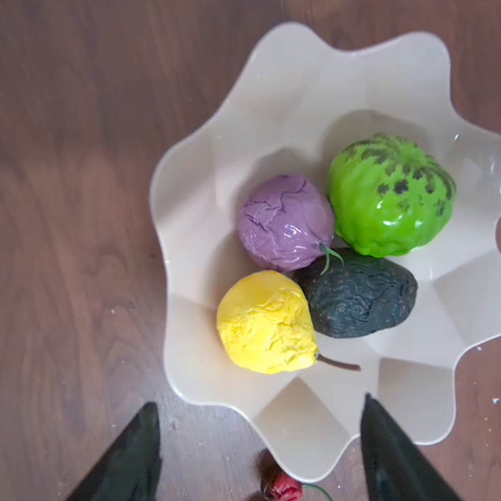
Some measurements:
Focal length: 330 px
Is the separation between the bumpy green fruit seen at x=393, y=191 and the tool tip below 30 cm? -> yes
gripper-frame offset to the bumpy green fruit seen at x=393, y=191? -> right 7.2 cm; up 2.0 cm; forward 10.9 cm
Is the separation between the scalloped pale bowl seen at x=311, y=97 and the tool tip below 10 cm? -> no
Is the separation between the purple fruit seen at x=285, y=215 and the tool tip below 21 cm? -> yes
